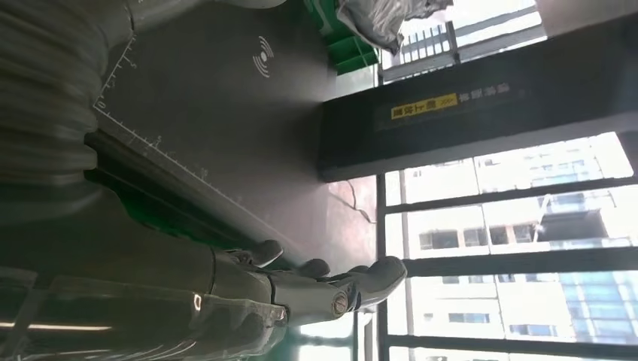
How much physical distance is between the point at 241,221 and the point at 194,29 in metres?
0.167

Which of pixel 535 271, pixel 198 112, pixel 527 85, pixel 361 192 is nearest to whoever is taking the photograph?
pixel 198 112

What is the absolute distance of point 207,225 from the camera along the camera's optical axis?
0.933 feet

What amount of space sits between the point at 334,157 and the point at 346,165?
0.88 inches

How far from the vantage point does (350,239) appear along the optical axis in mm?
576

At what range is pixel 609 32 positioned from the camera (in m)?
0.340

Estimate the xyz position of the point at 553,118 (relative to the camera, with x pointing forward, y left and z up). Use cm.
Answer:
(32.8, -24.1, 6.8)

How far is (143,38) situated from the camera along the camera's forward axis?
8.76 inches

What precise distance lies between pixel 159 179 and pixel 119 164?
1.06 inches

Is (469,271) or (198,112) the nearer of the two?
(198,112)

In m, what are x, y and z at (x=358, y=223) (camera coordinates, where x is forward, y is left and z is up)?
(0.620, -0.077, -0.075)

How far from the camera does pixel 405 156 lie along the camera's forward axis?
1.269ft

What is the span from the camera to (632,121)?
30.9cm

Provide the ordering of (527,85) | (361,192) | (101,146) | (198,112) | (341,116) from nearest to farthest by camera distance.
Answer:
(101,146) < (198,112) < (527,85) < (341,116) < (361,192)

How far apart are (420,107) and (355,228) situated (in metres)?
0.271

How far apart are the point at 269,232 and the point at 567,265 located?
2.021 meters

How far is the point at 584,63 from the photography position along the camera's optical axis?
0.338 m

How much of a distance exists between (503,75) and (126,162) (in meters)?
0.395

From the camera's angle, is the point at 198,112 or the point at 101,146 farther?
the point at 198,112

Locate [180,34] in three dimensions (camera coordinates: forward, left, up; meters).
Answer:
(0.254, 0.109, 0.118)

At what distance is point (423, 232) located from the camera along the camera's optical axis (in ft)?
7.055

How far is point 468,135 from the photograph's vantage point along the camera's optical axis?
14.22 inches

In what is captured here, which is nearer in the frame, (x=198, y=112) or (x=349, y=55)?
(x=198, y=112)
